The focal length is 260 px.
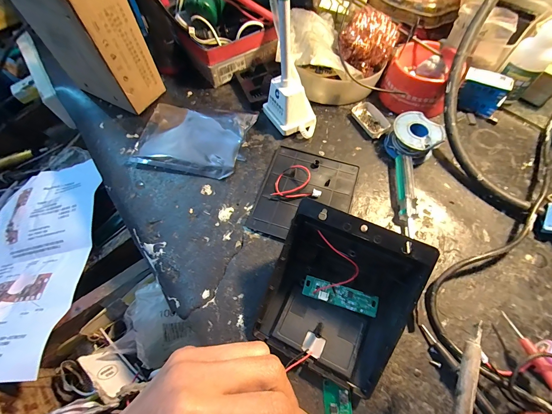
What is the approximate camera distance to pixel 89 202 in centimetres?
35.4

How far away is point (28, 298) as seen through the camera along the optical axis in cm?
32.1

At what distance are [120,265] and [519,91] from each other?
52.6cm

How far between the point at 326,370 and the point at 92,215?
342 millimetres

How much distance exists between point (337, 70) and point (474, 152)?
18.3 centimetres

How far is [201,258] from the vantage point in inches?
9.74

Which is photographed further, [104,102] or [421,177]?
[104,102]

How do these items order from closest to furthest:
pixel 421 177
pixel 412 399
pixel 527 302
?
pixel 412 399 → pixel 527 302 → pixel 421 177

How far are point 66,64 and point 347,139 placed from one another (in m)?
0.36

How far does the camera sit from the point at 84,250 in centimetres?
33.6

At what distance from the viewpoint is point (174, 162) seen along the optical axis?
0.955 ft

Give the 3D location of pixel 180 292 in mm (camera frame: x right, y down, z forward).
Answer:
(-87, 79, 237)

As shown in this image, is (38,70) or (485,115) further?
(38,70)

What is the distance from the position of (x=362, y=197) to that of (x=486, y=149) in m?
0.17

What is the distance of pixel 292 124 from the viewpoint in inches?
11.82

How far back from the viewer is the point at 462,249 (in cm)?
24.6

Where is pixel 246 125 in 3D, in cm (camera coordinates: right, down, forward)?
(-3.5, -9.6, 30.4)

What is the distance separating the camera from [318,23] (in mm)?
318

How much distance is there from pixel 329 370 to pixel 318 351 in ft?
0.05

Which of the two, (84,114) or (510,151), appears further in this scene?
(84,114)

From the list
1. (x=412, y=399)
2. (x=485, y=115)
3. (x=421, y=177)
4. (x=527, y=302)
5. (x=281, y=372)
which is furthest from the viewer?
(x=485, y=115)

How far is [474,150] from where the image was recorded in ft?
0.97

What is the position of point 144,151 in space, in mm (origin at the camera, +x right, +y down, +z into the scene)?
(-152, -64, 300)
